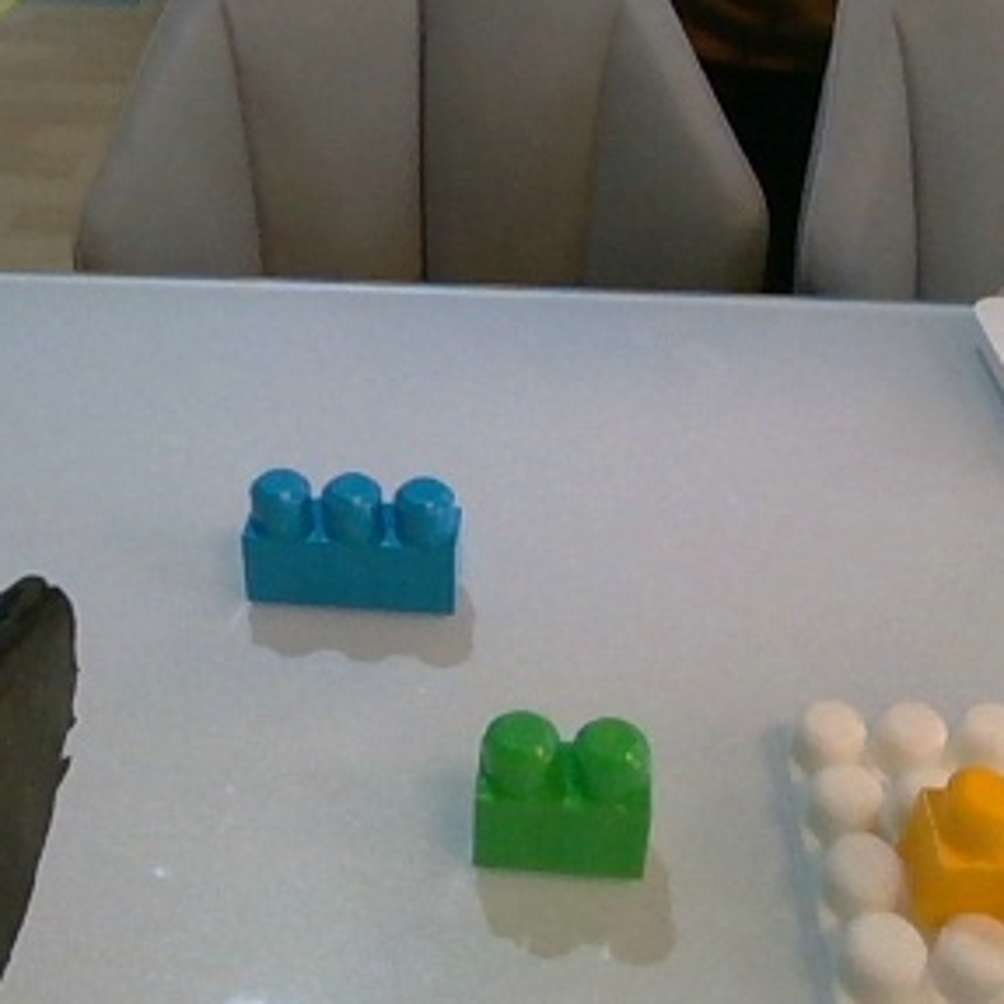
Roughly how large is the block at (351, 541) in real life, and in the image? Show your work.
Actual size ≈ 9.5 cm
Endpoints: (243, 535), (456, 547)
Apparent size = √((456 − 243)² + (547 − 535)²) = 213 px
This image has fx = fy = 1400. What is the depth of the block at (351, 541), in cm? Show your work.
Depth = focal length × actual size ÷ apparent size = 1400 × 9.5 ÷ 213 = 62.4 cm
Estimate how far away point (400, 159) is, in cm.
100.0
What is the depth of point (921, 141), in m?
0.99
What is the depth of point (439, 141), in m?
1.00
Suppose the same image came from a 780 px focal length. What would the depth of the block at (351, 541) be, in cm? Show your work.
Depth = focal length × actual size ÷ apparent size = 780 × 9.5 ÷ 213 = 34.8 cm
